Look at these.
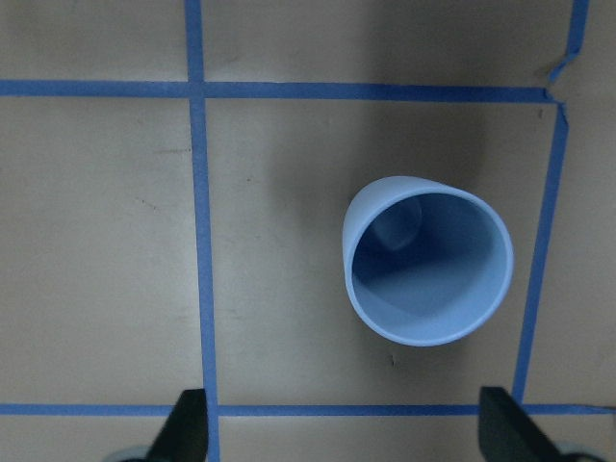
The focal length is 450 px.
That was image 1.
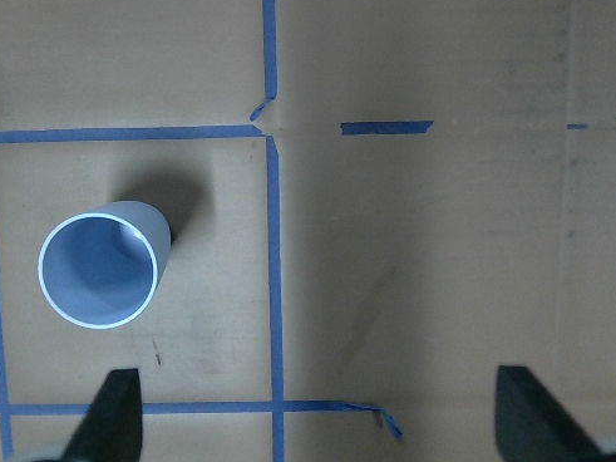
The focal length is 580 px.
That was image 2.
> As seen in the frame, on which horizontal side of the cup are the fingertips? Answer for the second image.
Right.
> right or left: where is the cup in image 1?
Right.
